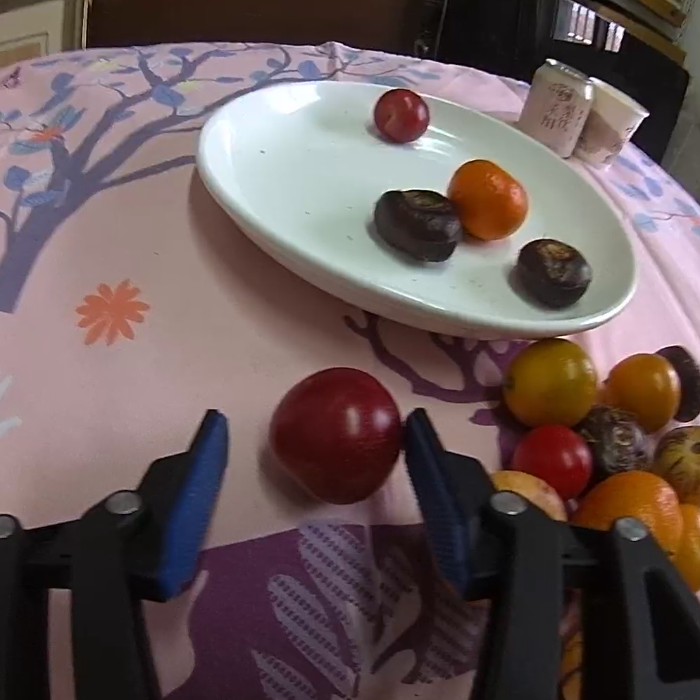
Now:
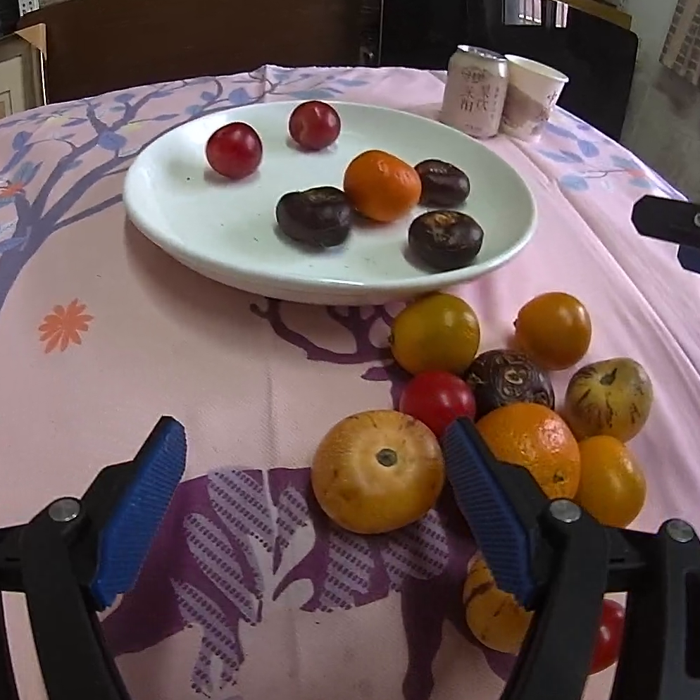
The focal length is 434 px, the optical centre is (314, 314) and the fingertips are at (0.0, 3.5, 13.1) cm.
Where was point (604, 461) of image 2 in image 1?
[689, 529]
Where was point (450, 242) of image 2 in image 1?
[563, 279]
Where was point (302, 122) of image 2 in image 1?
[391, 110]
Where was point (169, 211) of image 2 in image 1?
[249, 187]
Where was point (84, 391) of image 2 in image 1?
[138, 405]
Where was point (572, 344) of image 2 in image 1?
[662, 408]
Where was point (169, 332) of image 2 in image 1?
[246, 337]
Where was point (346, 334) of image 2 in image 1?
[453, 367]
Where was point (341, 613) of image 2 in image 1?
[440, 684]
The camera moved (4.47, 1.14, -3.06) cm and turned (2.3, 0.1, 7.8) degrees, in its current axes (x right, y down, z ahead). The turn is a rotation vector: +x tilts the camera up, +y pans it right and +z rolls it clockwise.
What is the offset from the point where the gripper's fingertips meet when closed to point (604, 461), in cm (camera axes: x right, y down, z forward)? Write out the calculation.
In image 1: (689, 529)
Lens distortion: too large to triangulate
Depth by eye ~ 12.7 cm
Right of the camera ~ 10.7 cm
Down from the camera ~ 5.4 cm
From the fingertips = (right, down, depth) - fingertips = (10.7, 5.4, 12.7) - (0.0, 3.5, 13.1) = (10.7, 1.9, -0.4) cm
If I closed now, would that point be between the fingertips? no
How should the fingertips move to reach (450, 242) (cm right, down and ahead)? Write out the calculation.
In image 1: (563, 279)
Lens distortion: too large to triangulate
Depth by eye ~ 21.0 cm
Right of the camera ~ 6.9 cm
Down from the camera ~ -3.6 cm
From the fingertips = (right, down, depth) - fingertips = (6.9, -3.6, 21.0) - (0.0, 3.5, 13.1) = (6.9, -7.1, 7.9) cm
If I closed now, would that point be between the fingertips? no
